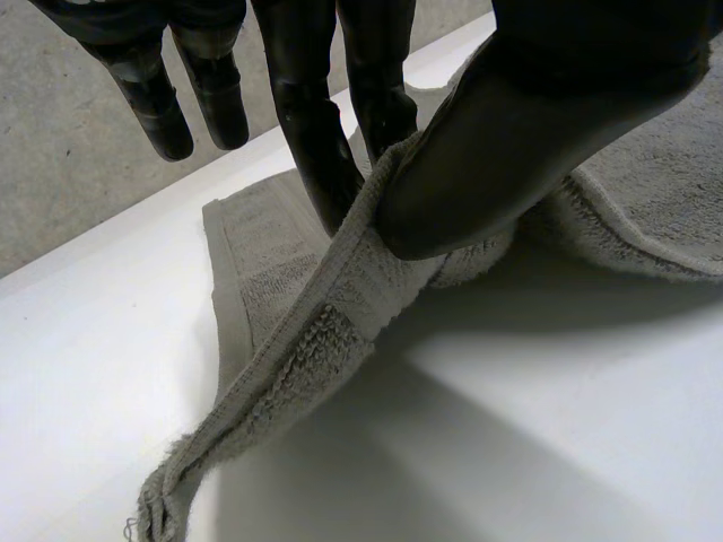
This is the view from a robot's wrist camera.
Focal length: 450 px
### How far back from the lens is point 104,82?
594 mm

### How far does the camera sit from point 36,244?
599 mm

### What's the distance from my viewpoint to point 17,111?
552 mm

### Need depth of point 249,73 from the camera.
697 mm

